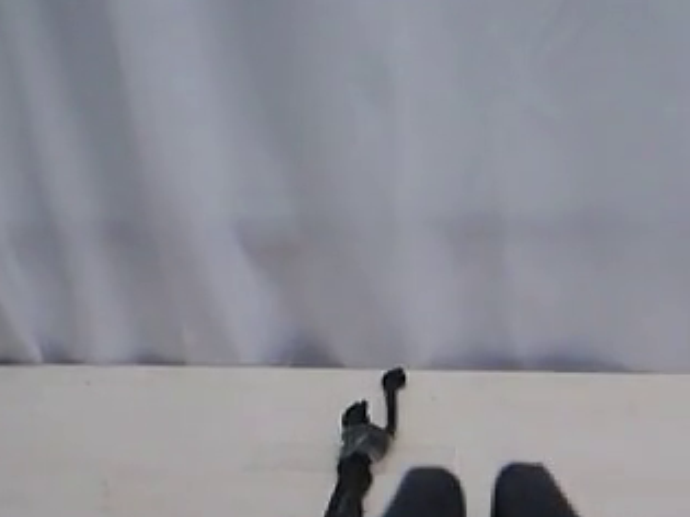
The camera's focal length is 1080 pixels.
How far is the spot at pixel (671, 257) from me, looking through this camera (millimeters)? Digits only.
721
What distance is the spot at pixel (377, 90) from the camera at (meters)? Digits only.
0.733
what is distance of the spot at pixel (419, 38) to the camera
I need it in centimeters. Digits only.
70.9
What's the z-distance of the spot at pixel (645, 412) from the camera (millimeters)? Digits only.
714
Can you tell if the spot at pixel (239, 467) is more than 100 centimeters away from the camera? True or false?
false
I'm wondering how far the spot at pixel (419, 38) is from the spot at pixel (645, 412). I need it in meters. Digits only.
0.292
